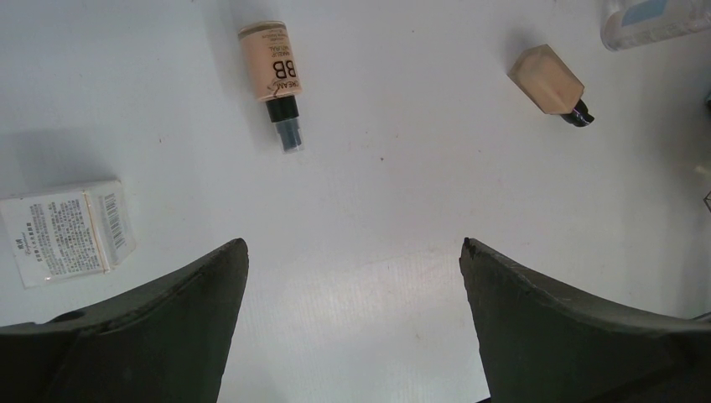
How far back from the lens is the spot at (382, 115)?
33cm.
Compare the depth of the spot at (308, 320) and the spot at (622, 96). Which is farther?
The spot at (622, 96).
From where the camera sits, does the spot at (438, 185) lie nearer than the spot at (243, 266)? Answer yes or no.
No.
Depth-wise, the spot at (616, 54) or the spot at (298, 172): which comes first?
The spot at (298, 172).
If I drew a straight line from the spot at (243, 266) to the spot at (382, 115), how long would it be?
22cm.
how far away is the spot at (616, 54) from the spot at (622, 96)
5cm.
